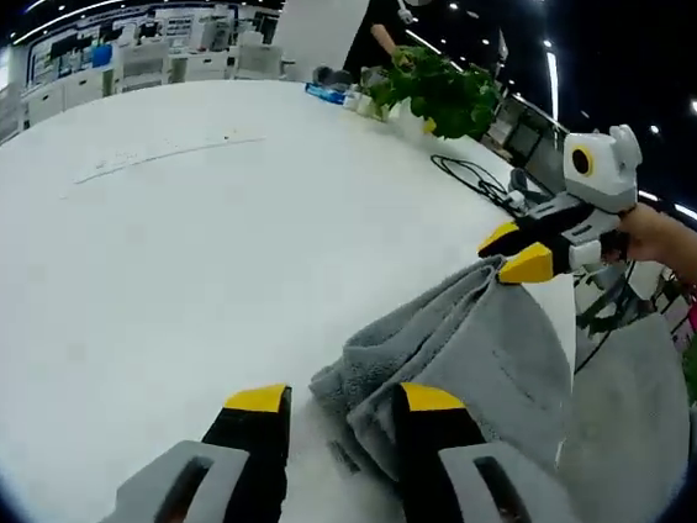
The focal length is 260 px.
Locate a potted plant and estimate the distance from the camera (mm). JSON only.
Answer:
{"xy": [436, 89], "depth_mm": 524}

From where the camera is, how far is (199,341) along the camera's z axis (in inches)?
5.42

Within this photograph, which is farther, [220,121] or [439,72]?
[439,72]

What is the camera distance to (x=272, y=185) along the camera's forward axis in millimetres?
282

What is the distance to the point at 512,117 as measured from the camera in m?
4.668

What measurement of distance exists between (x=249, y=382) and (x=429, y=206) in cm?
34.7

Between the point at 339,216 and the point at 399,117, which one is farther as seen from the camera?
the point at 399,117

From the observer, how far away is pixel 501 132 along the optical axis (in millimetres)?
5027

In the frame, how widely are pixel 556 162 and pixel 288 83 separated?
6276mm

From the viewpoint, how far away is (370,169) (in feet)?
1.332

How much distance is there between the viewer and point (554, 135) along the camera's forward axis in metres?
4.085

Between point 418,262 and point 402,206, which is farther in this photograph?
point 402,206

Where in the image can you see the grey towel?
[486,363]

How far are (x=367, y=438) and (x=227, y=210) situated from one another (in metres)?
0.221

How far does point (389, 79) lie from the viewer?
565 millimetres

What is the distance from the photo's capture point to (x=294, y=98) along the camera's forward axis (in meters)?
0.657

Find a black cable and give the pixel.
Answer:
(480, 180)

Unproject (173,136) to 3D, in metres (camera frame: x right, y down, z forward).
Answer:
(-0.274, -0.197, 0.306)

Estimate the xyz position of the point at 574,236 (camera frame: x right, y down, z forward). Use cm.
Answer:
(19.0, -2.3, 15.8)

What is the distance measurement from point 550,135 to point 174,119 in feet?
22.418
